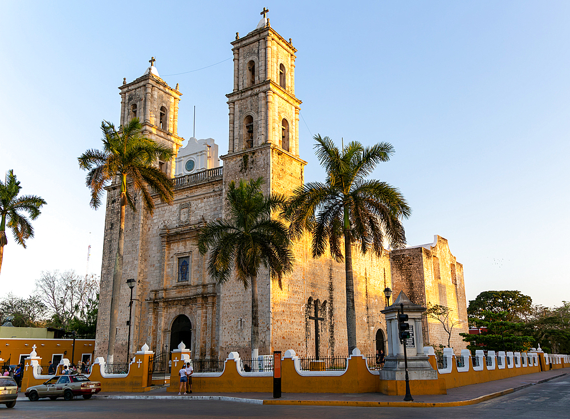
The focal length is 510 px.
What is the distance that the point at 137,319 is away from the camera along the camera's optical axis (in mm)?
28891

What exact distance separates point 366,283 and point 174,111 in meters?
18.1

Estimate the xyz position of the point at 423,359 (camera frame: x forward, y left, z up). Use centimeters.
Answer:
(1530, -419, -456)

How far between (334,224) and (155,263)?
14.0 metres

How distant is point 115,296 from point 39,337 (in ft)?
52.6

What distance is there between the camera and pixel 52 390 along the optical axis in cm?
1838

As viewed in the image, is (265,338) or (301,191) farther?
(265,338)

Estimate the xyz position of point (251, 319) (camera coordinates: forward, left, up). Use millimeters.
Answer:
(23219, 1533, -5058)

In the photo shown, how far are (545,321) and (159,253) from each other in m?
41.6

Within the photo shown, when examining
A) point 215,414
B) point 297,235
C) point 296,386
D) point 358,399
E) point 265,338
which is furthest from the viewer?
point 265,338

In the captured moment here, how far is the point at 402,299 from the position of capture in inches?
648

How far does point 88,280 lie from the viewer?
4991cm

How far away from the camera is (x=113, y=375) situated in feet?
70.8

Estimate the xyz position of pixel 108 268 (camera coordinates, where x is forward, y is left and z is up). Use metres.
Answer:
(31.20, 10.94, -3.63)

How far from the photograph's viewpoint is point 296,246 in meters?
26.9

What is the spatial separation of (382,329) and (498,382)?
49.8 ft

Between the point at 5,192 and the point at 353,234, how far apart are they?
19.8 meters

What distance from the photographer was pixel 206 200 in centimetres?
2884

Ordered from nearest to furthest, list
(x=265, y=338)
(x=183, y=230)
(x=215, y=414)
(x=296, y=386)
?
(x=215, y=414) → (x=296, y=386) → (x=265, y=338) → (x=183, y=230)

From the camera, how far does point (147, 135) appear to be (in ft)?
108

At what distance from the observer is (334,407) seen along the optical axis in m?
13.0

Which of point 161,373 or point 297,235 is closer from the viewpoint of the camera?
point 297,235

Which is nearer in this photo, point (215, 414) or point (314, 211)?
point (215, 414)
